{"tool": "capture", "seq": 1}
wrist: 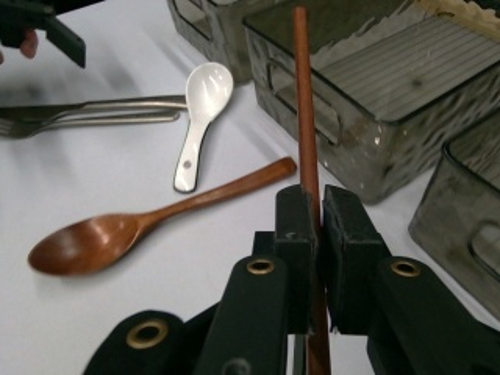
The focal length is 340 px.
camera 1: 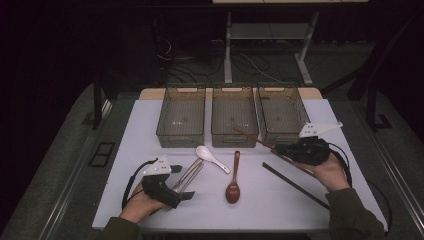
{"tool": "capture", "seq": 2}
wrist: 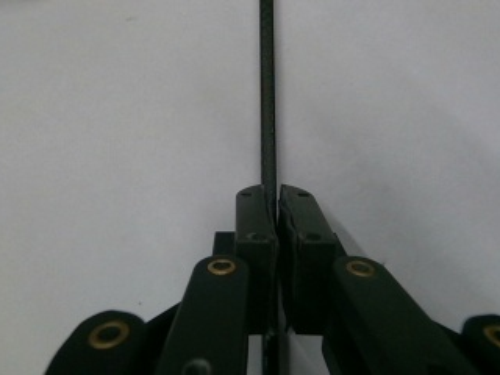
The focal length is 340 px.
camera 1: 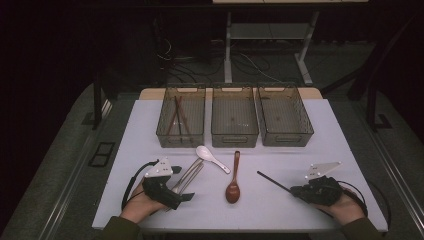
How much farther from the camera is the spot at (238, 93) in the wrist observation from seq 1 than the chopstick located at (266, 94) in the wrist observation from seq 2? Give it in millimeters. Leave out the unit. 195
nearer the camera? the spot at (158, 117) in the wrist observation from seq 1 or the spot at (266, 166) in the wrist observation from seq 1 spot at (266, 166) in the wrist observation from seq 1
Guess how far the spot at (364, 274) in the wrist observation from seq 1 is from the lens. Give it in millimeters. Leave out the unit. 70
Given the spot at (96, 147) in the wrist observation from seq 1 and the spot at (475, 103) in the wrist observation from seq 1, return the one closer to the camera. spot at (475, 103) in the wrist observation from seq 1
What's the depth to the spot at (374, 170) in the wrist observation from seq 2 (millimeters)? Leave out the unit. 118
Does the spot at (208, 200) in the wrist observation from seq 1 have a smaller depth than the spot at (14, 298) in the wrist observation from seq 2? No.
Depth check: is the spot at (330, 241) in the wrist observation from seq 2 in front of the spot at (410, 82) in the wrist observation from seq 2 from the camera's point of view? Yes.
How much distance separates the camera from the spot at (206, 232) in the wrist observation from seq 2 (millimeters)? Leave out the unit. 112
